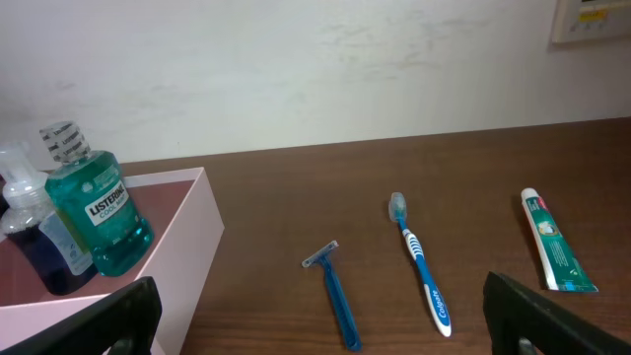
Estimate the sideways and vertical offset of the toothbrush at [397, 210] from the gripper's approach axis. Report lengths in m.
0.101 m right, 0.126 m down
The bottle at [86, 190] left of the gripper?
yes
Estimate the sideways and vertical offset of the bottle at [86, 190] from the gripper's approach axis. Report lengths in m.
0.233 m left, 0.077 m down
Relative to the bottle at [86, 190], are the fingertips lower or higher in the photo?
lower
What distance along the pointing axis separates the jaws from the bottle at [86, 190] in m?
0.215 m
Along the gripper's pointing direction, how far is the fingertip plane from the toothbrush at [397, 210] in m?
0.262 m
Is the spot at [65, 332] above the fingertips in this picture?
no
